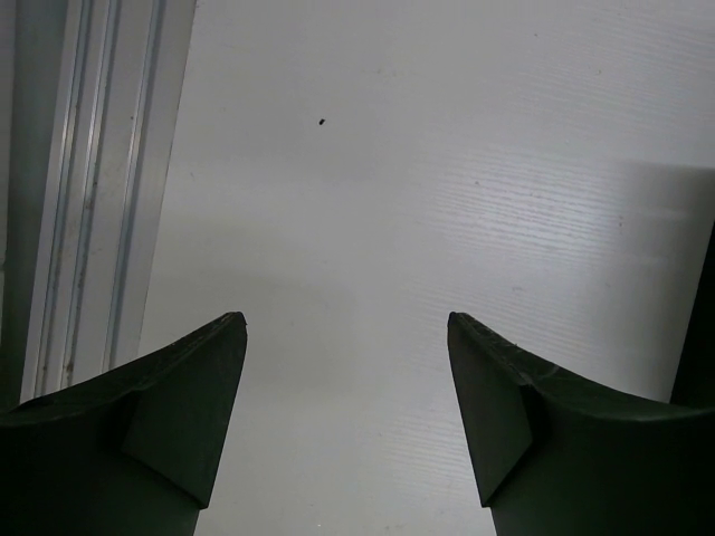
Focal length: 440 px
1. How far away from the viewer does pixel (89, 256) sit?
315 mm.
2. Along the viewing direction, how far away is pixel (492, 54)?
282 mm.
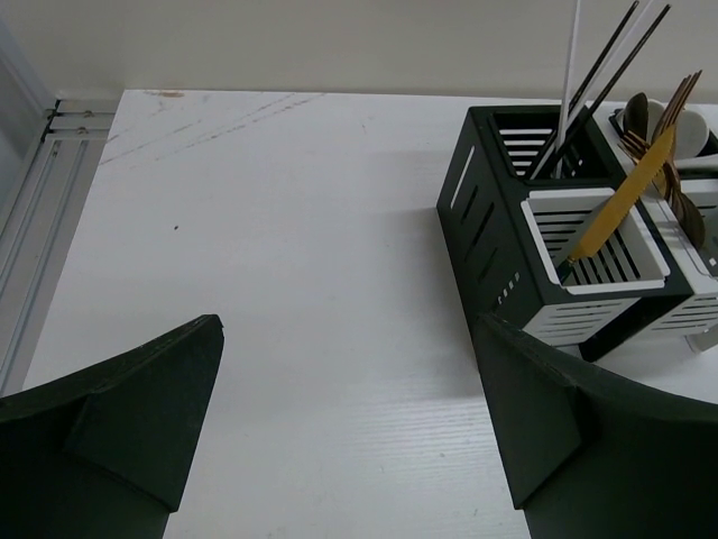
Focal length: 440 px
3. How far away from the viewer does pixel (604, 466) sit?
69 mm.
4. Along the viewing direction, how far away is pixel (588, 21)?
509 mm.
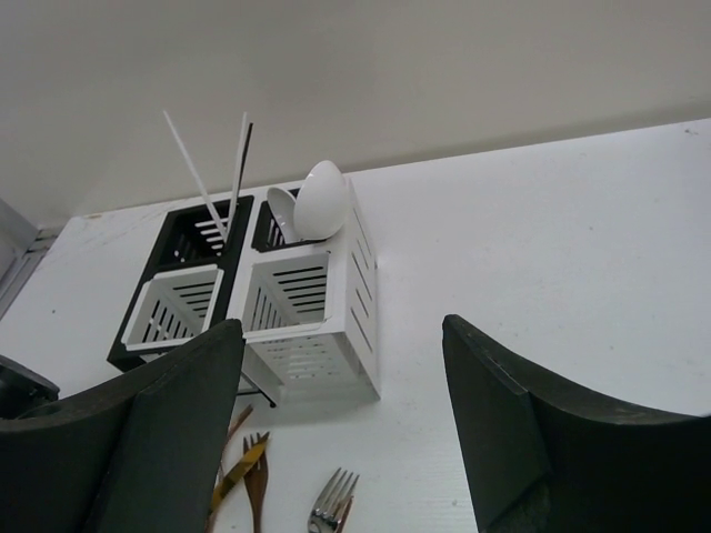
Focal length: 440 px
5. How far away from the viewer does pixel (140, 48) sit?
546 mm.
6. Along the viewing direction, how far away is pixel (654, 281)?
437 mm.
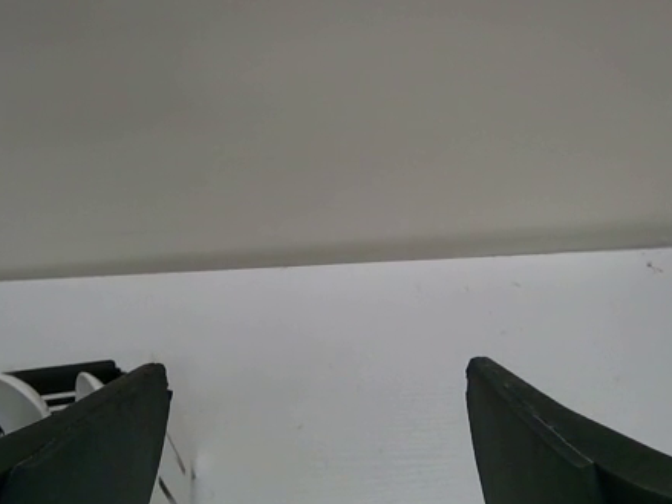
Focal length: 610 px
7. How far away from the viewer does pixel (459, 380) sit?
469 mm.
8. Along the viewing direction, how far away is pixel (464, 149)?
489 mm.
